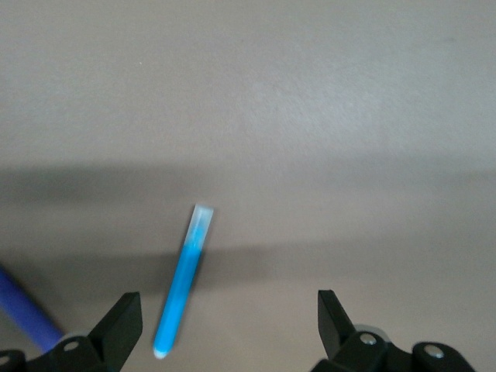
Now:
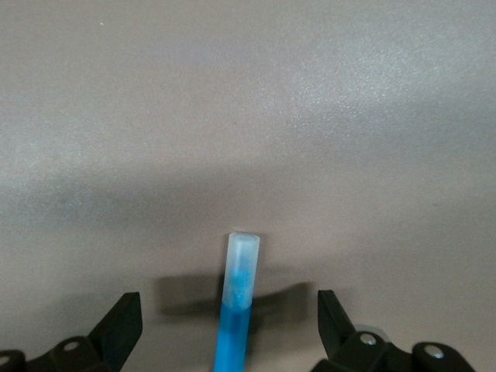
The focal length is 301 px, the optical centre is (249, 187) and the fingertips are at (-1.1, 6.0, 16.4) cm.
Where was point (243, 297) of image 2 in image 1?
[197, 246]
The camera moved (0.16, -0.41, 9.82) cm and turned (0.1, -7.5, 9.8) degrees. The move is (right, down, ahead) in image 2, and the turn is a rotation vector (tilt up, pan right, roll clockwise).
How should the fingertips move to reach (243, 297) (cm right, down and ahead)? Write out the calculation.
In image 1: (197, 246)
Lens distortion: small
Without the rotation = (197, 246) rotated by (-0.1, 7.5, -9.8) degrees = (247, 250)
Disparity in y = 250 - 297 = -47 px
Pixels from centre = 250 - 187 = 63 px
Depth = (focal length * move down - pixels from centre * move ahead) / disparity = (301 * (-0.41) - 63 * 9.82) / (-47) = (-123.41 - 618.66) / (-47) = -742.07 / (-47) = 15.8 cm
Right of the camera = (x - centre x) * depth / focal length = (243 - 249) * 15.8 / 301 = -0.3 cm
Down from the camera = (y - centre y) * depth / focal length = (297 - 187) * 15.8 / 301 = 5.8 cm
Offset = (right, down, depth) - fingertips = (-0.3, 5.8, 15.8) - (-1.1, 6.0, 16.4) = (0.8, -0.2, -0.6) cm
Would closing now pinch that exact spot? yes
